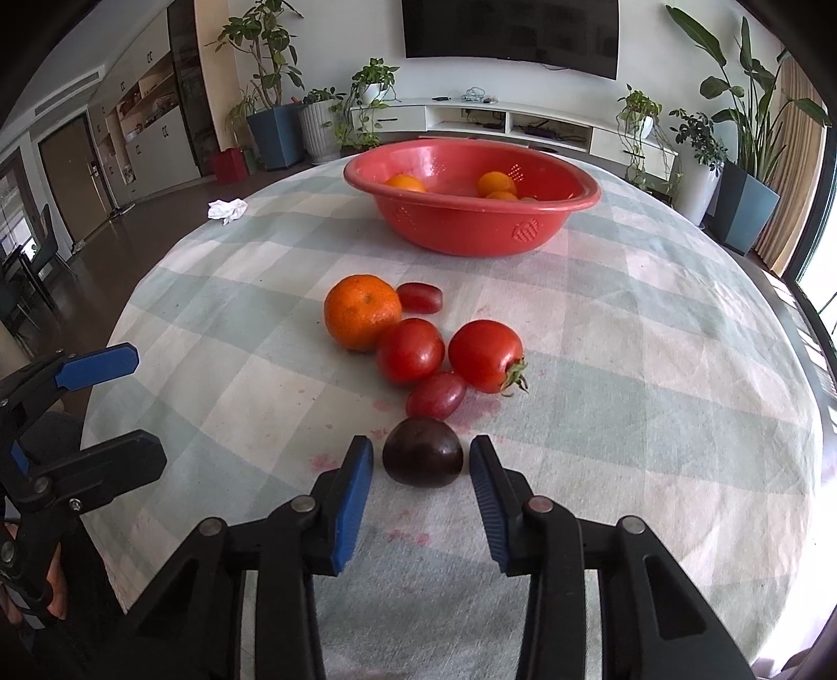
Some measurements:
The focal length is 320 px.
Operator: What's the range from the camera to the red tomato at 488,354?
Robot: 0.13 metres
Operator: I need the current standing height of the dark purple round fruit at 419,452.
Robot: 0.02 metres
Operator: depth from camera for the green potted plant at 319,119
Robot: 1.64 metres
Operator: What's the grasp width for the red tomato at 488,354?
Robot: 0.03 metres
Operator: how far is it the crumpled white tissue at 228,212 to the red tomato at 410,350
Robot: 0.31 metres
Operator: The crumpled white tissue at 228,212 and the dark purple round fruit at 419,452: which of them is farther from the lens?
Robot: the crumpled white tissue
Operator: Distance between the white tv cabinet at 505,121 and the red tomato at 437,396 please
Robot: 2.22 metres
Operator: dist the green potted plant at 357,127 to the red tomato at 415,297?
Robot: 2.17 metres
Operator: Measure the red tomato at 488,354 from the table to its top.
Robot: 0.03 metres
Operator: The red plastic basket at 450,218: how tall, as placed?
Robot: 0.06 metres
